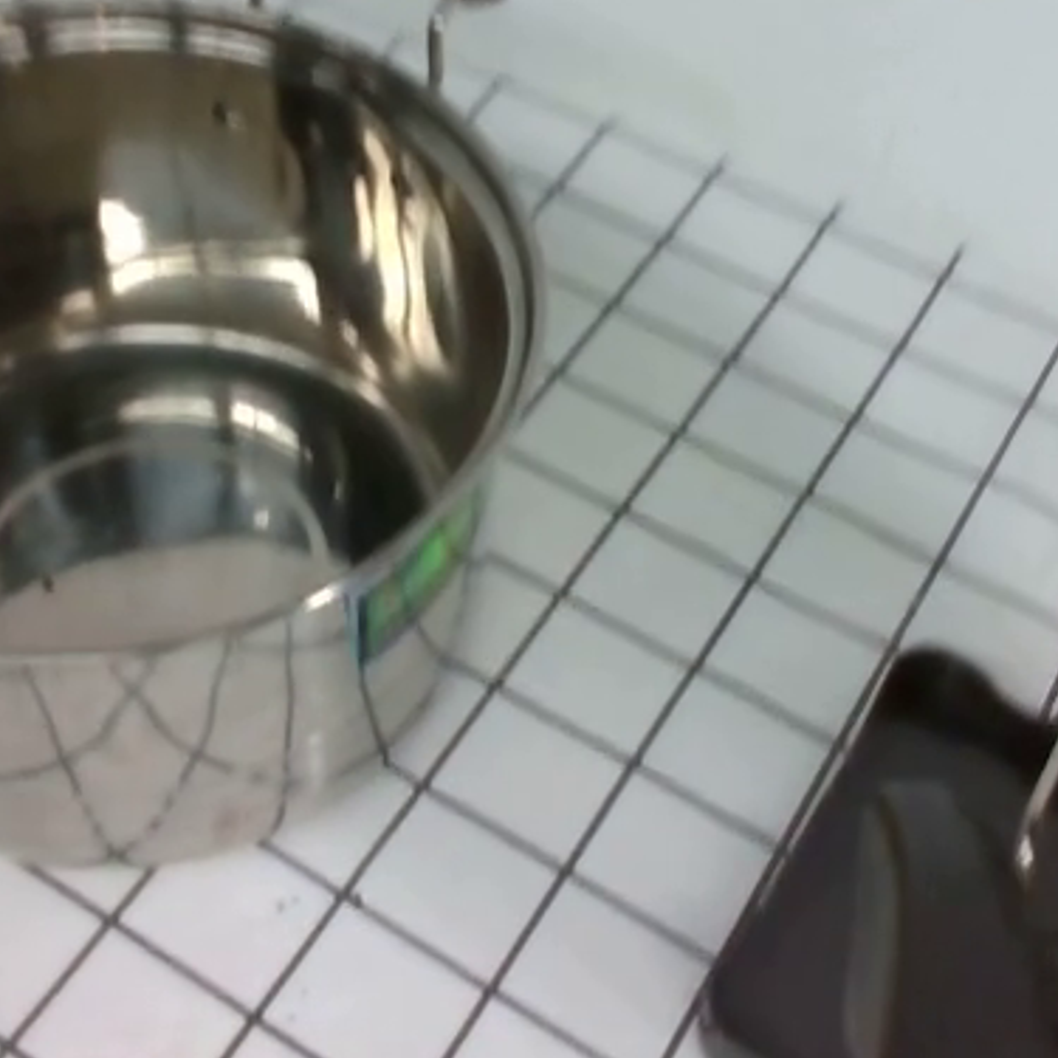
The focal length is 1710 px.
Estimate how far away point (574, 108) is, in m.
0.697
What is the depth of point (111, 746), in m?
0.404
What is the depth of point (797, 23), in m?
0.627
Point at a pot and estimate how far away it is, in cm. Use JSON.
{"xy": [77, 354], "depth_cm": 55.6}
